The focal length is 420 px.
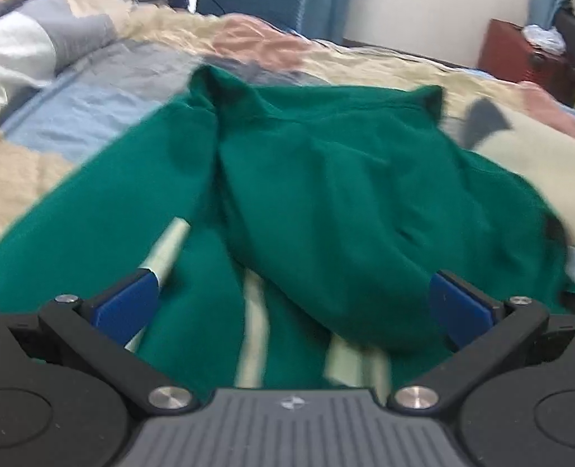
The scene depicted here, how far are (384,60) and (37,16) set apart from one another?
648mm

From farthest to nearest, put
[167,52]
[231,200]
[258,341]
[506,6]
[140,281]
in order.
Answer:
[506,6] → [167,52] → [231,200] → [258,341] → [140,281]

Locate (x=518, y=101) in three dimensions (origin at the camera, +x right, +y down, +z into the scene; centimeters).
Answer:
(44.1, -24.0, 68.4)

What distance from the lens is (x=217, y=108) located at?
19.64 inches

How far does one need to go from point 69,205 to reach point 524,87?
81.6cm

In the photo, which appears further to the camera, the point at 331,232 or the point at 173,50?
the point at 173,50

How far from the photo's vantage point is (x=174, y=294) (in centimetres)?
33.6

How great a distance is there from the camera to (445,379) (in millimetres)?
68

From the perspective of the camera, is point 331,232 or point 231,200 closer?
point 331,232

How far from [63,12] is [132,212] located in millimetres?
470

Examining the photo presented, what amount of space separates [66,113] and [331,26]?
1.939 metres

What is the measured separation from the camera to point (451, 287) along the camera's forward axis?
0.124 m

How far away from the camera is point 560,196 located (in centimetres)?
45.5

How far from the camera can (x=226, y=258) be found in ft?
1.228

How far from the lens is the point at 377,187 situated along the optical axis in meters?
0.389

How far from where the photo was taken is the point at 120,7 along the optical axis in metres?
0.725

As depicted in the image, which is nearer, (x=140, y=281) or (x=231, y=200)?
(x=140, y=281)

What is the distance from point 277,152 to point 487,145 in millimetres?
293

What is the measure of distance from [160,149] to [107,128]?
0.510ft

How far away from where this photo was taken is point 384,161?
421mm

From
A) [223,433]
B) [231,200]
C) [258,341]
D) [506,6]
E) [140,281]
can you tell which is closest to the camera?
[223,433]

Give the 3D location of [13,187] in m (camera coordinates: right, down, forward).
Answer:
(-0.333, -0.045, 0.429)

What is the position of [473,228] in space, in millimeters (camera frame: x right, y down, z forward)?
(185, -2, 391)
